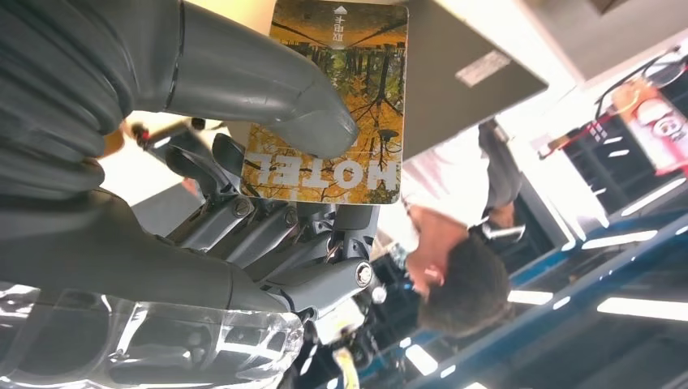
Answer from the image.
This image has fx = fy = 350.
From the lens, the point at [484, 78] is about 17.3 in away.
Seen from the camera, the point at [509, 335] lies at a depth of 159.0 in.
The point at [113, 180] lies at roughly 22.2 in from the camera.
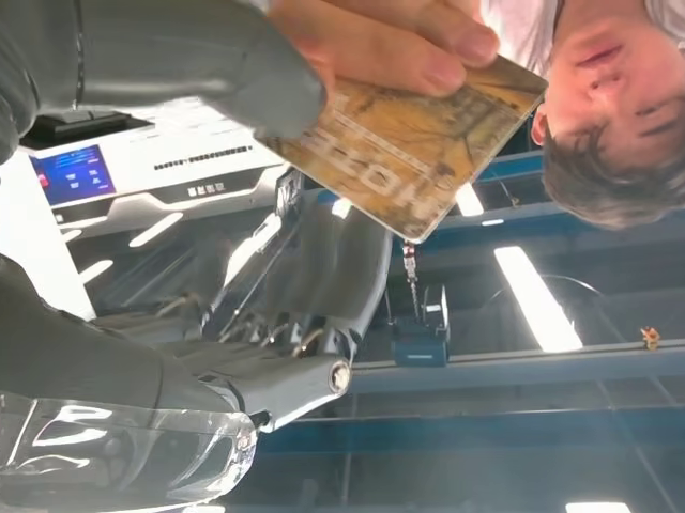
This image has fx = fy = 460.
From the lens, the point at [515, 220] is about 171.4 in away.
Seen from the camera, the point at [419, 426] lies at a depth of 85.0 in.
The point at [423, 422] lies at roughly 84.8 in from the camera.
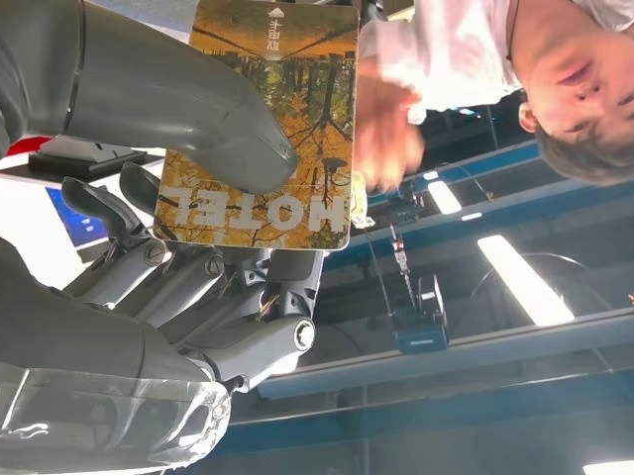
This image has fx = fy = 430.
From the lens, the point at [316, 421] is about 89.9 in away.
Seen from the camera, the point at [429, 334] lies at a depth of 88.5 in.
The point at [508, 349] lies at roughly 94.4 in from the camera.
